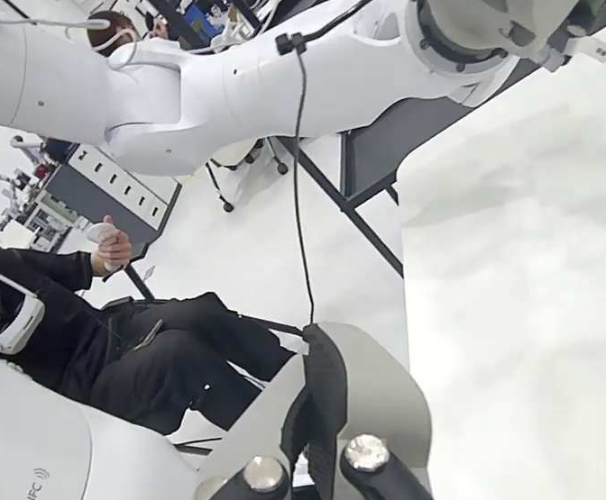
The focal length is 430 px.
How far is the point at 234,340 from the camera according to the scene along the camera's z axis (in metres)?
1.067

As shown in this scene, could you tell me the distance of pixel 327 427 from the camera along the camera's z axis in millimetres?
92

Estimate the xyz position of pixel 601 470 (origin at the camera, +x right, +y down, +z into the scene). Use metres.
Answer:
(0.169, 0.125, 0.218)

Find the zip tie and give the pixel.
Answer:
(299,215)

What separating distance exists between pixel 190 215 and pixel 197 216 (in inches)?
4.67

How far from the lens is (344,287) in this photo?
1565mm

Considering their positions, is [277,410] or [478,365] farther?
[478,365]

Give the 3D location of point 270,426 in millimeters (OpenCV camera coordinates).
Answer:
(-8, 39, 91)

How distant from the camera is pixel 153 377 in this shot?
0.926m

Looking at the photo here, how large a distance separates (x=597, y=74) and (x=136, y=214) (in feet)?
9.994

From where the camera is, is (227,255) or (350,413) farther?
(227,255)

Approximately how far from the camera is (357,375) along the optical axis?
9.3 cm

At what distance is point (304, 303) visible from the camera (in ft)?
5.443

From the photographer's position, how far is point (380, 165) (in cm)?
103.2

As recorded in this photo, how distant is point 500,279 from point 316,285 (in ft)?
4.430

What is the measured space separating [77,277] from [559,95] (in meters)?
1.206

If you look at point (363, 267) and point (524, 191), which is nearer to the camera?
point (524, 191)

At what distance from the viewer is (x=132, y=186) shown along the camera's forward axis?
3.140 m
